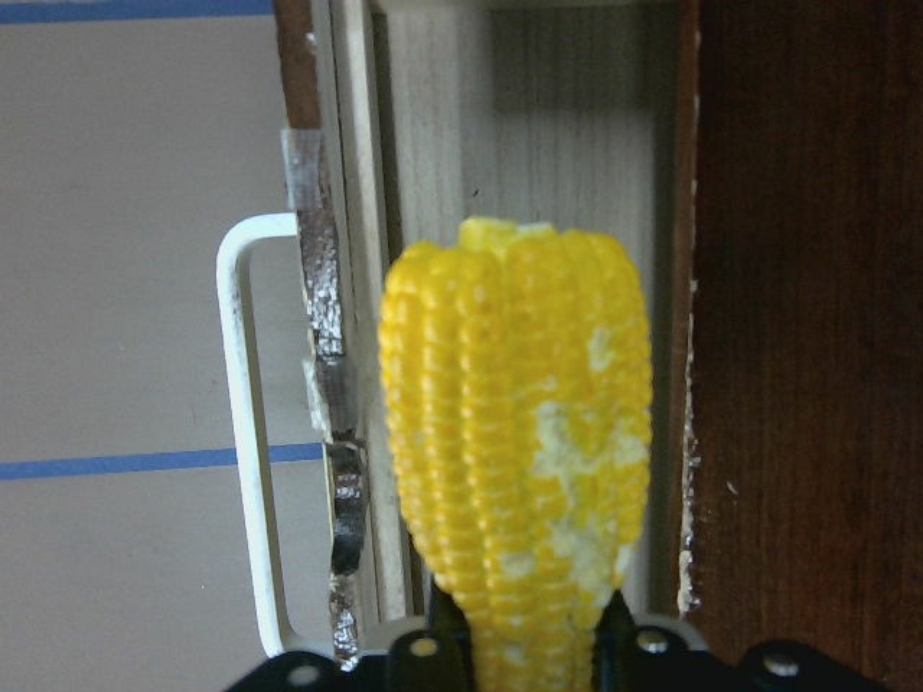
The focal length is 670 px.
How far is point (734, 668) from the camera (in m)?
0.104
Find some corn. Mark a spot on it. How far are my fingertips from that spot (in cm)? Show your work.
Where the fingertips would meet: pixel (517, 588), depth ≈ 16.0 cm
Corn: pixel (514, 342), depth ≈ 10.9 cm
Ahead = object depth − fingertip depth = 10.9 − 16.0 = -5.1 cm
Right of the fingertips ≈ -0.4 cm
Down from the fingertips ≈ -5.8 cm
Straight-line distance = √(ahead² + right² + down²) = √((-5.1)² + (-0.4)² + (-5.8)²) = 7.7 cm
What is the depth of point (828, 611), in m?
0.190
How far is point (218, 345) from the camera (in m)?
0.371
